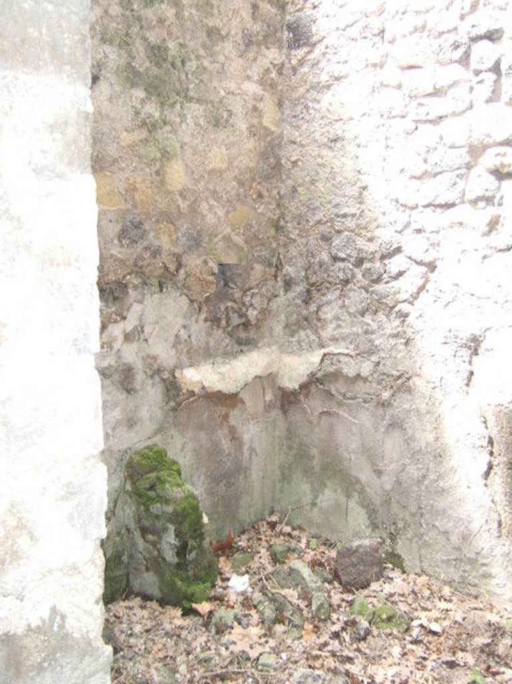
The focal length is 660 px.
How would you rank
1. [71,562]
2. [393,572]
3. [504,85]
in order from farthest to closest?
[393,572], [504,85], [71,562]

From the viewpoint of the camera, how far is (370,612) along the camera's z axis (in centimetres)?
291

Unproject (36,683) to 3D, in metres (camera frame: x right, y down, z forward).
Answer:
(-0.44, 0.68, 1.31)

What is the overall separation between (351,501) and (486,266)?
1395 millimetres

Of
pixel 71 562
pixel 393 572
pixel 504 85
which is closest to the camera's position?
pixel 71 562

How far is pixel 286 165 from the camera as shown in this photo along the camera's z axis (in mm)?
3494

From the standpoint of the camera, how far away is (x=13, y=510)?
1247 millimetres

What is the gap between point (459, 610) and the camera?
2.91 meters

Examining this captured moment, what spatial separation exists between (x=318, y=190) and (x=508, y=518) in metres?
1.81

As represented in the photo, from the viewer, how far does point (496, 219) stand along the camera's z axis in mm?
2787

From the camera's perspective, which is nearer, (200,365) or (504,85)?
(504,85)

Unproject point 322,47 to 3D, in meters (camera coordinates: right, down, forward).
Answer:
(0.33, -1.45, 3.25)

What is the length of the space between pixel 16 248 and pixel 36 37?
0.38 meters

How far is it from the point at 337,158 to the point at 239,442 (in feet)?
5.08

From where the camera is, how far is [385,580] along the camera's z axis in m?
3.18

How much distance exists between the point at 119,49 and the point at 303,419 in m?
2.03

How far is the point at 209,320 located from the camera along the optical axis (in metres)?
3.30

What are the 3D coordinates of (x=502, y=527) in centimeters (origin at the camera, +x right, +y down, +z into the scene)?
(109, 82, 291)

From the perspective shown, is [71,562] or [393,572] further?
[393,572]

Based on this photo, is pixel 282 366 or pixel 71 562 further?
pixel 282 366

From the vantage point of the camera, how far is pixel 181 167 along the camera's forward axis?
3.05 m

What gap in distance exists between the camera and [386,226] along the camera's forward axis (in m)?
3.12

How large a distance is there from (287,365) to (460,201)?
1.26 m
